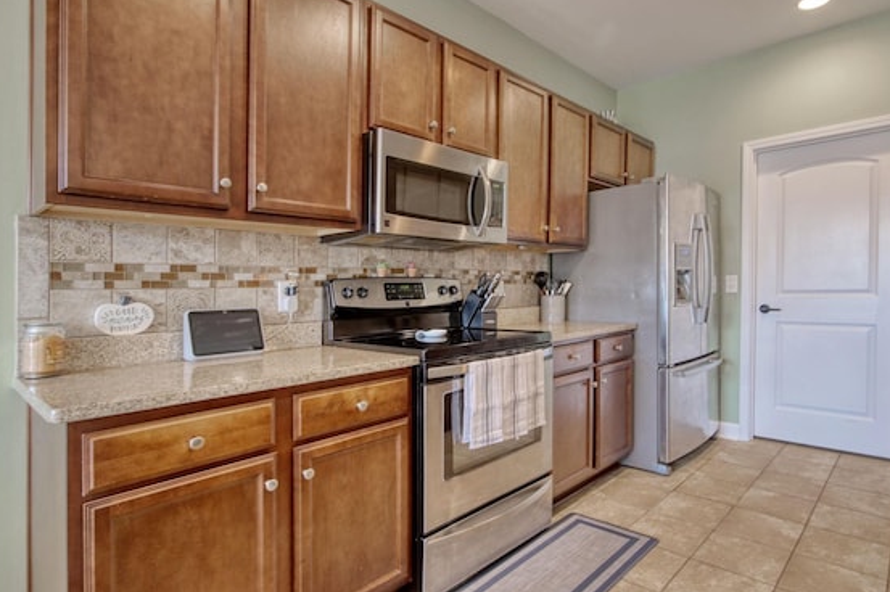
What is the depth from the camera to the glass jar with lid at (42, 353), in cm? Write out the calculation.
Edge pixels: (42, 321), (42, 378)
Physical size parallel to the image plane: about 16.2 cm
Apparent size = 378 - 321 = 57 px
Focal length: about 500 px
Depth = focal length * physical size / apparent size = 500 * 16.2 / 57 = 142.1 cm
